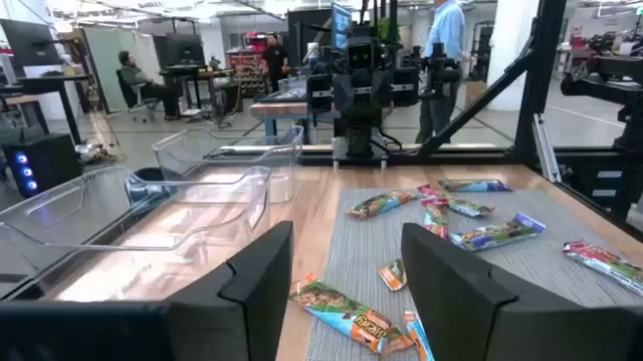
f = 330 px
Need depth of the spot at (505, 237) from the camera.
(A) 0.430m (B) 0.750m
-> A
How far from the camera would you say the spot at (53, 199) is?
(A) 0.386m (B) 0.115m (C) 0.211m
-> A
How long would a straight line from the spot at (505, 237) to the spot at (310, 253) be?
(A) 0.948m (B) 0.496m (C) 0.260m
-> C
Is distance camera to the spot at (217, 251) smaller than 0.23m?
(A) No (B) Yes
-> A
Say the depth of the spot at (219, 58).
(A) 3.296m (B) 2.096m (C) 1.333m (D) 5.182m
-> D
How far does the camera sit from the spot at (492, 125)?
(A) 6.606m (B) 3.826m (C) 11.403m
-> B
